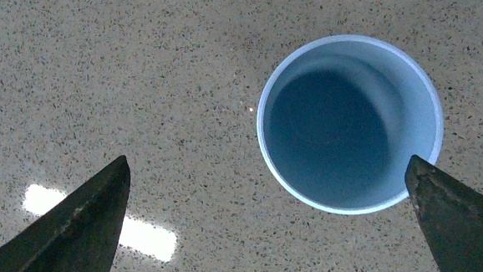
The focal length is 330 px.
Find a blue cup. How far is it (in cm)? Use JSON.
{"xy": [348, 106], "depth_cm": 23.8}
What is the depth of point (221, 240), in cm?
24.8
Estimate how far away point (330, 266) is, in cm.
23.6
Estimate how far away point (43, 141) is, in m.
0.27
